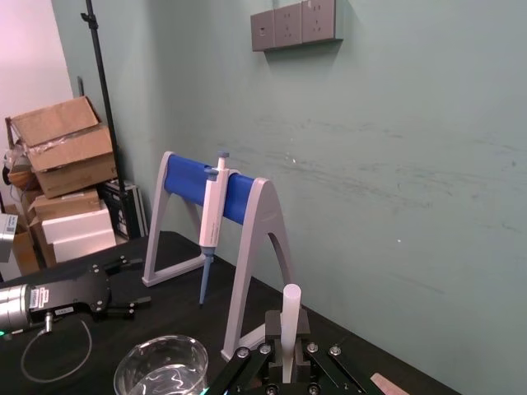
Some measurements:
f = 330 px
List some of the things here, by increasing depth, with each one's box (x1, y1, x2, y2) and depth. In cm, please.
clear glass beaker: [114, 335, 208, 395]; 38.7 cm
white pipette: [199, 151, 239, 307]; 47.7 cm
blue and white pipette stand: [142, 152, 294, 360]; 48.0 cm
white box: [42, 201, 112, 244]; 159.2 cm
cardboard box: [8, 96, 117, 198]; 159.2 cm
white box: [53, 228, 116, 263]; 163.3 cm
cardboard box: [30, 189, 100, 221]; 164.4 cm
cardboard box: [30, 217, 57, 267]; 184.7 cm
cardboard box: [5, 205, 40, 276]; 196.3 cm

